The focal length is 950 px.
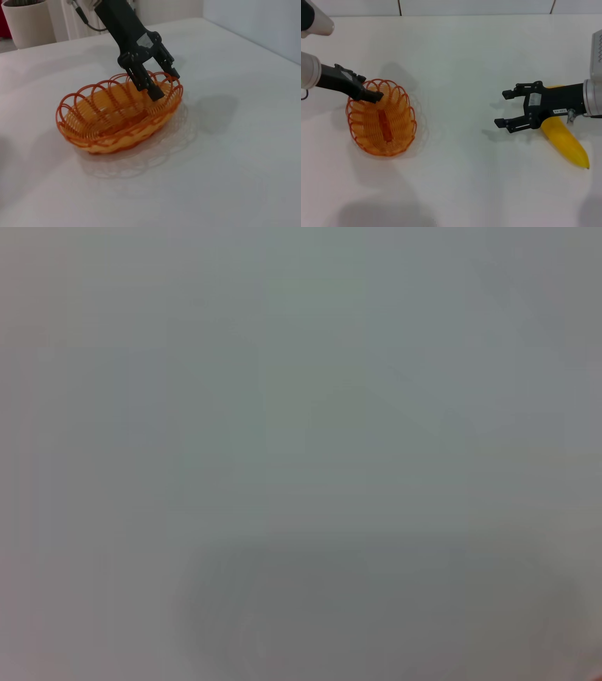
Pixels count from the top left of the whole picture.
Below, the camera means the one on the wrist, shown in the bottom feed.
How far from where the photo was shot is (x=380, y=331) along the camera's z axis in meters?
0.33

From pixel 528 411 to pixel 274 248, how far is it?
11.4cm

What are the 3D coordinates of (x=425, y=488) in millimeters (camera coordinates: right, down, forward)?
(38, 10, 292)

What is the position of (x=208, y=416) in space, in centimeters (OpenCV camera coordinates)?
(-3.0, -1.2, 30.8)

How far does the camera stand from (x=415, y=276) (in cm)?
34.5

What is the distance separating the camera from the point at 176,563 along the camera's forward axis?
277mm

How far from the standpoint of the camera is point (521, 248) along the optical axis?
0.35m

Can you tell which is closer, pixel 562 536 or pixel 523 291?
pixel 562 536

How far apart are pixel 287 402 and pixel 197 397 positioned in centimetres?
3.0

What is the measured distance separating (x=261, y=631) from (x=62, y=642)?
55mm

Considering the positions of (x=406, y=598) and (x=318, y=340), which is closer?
(x=406, y=598)

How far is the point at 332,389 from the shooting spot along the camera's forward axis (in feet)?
1.03

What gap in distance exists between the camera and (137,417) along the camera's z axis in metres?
0.31

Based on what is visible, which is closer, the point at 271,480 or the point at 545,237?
the point at 271,480

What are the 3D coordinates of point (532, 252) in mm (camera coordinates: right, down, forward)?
(85, -74, 351)

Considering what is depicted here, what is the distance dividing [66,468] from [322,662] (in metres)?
0.10

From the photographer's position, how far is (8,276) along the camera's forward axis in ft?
1.13

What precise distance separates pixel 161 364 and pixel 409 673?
0.13m

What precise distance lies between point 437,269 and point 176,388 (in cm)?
10.7

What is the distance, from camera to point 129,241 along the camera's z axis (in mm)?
355

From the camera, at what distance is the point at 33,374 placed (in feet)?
1.04
